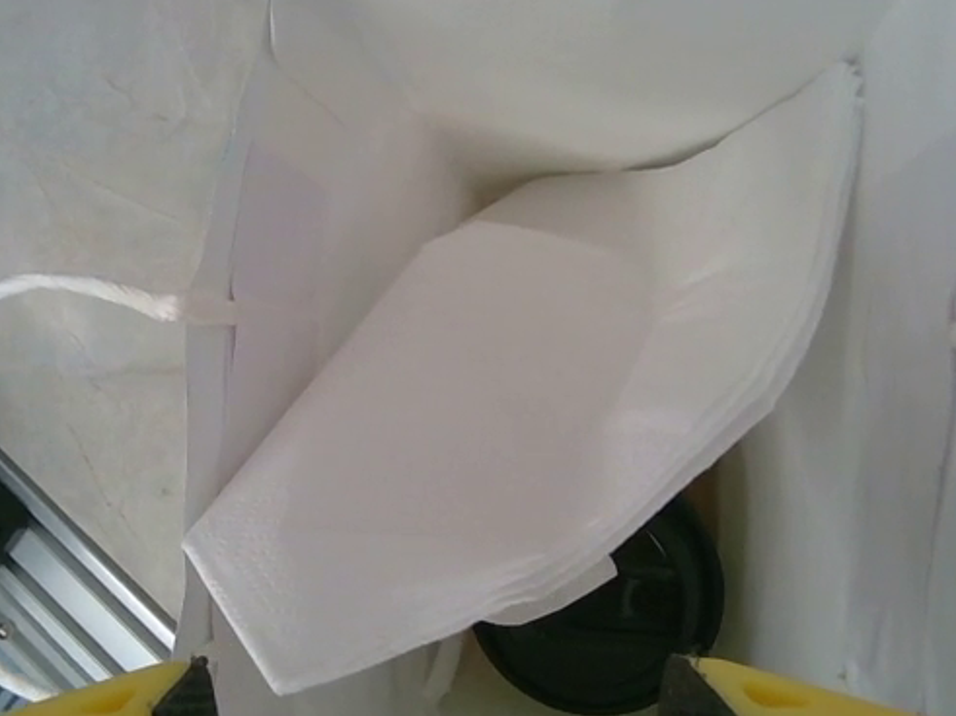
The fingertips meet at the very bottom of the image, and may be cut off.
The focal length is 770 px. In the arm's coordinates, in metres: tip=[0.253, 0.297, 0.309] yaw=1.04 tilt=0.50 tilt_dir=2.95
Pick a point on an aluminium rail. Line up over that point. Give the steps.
Aluminium rail: pixel (26, 565)
Where the gripper would land: (472, 623)
Gap right in the image ≈ -0.305 m
Gap up in the image ≈ -0.050 m (measured parallel to the ground, though from here the point appears above the landing spot)
Image right, in the arm's axes = (cos(yaw), sin(yaw)) = (cos(1.04), sin(1.04)) = (0.506, 0.862)
Image up, in the arm's axes = (-sin(yaw), cos(yaw)) = (-0.862, 0.506)
Move = gap right × image right + gap up × image up = -0.305 × (0.506, 0.862) + (-0.050) × (-0.862, 0.506) = (-0.111, -0.288) m
Target = tip + move = (0.253, 0.297) + (-0.111, -0.288) = (0.142, 0.009) m
Distance to move = √((-0.111)² + (-0.288)²) = 0.309 m
Lined up before the move (within 0.02 m)? 0.309 ≥ 0.02, so no
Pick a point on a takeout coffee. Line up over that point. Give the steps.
Takeout coffee: pixel (618, 631)
Where the gripper would land: (472, 623)
Gap right in the image ≈ 0.031 m
Gap up in the image ≈ -0.037 m
Image right, in the arm's axes = (cos(yaw), sin(yaw)) = (cos(1.04), sin(1.04)) = (0.506, 0.862)
Image up, in the arm's axes = (-sin(yaw), cos(yaw)) = (-0.862, 0.506)
Move = gap right × image right + gap up × image up = 0.031 × (0.506, 0.862) + (-0.037) × (-0.862, 0.506) = (0.048, 0.008) m
Target = tip + move = (0.253, 0.297) + (0.048, 0.008) = (0.301, 0.305) m
Distance to move = √(0.048² + 0.008²) = 0.049 m
Lined up before the move (within 0.02 m)? 0.049 ≥ 0.02, so no
